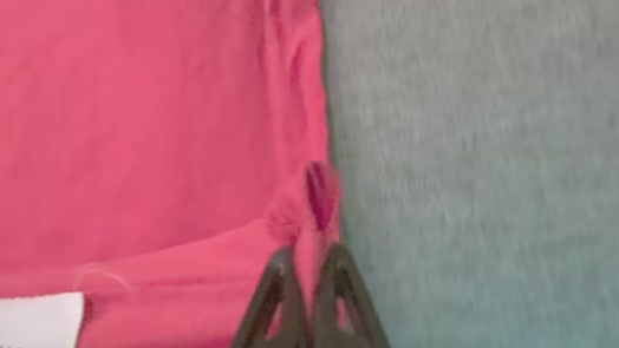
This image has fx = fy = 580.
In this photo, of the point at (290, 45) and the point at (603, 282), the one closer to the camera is the point at (603, 282).
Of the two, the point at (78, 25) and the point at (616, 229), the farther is the point at (78, 25).
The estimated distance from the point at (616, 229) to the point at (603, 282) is 1.2 cm.
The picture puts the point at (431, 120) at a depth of 15.0 cm.
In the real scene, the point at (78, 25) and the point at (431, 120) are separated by 11.7 cm, point to point.
